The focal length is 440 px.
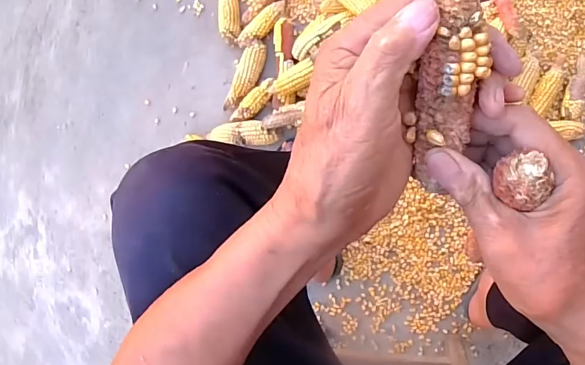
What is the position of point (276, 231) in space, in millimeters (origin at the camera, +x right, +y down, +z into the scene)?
(-8, 23, 212)

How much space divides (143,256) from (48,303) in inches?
32.99

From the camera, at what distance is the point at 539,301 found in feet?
0.600

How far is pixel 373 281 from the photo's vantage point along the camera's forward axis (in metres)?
0.740

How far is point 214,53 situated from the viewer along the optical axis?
78.2cm

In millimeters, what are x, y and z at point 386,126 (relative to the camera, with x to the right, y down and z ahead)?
(38, -23, 173)

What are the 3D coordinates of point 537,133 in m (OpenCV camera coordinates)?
(0.114, -0.026, 0.182)

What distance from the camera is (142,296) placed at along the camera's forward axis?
29.7 cm

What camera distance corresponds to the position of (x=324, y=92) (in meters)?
0.181

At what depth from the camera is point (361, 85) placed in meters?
0.169

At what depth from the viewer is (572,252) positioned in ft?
0.578

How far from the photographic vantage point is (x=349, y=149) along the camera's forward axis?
17.6cm

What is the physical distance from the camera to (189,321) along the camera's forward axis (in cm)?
24.3
